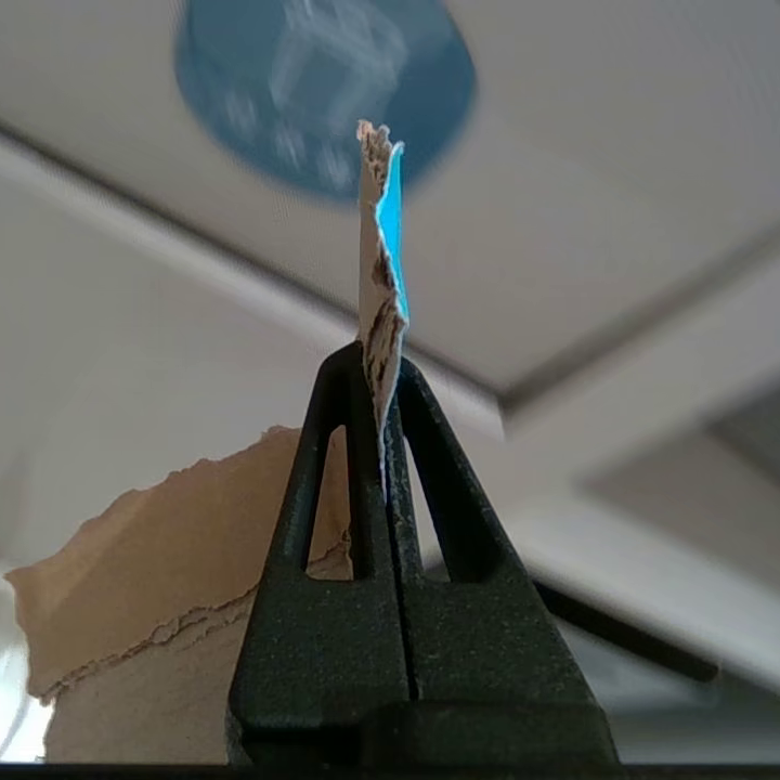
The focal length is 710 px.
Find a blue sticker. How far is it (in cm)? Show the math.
Position in the image: (294, 66)
Opposite edges: (185, 101), (472, 101)
Apparent size = 472 - 185 = 287 px
Real size ≈ 10.2 cm
Depth = focal length · real size / apparent size = 710 · 10.2 / 287 = 25.2 cm
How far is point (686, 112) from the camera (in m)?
0.212
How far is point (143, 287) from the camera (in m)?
0.329
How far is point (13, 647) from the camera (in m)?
0.719
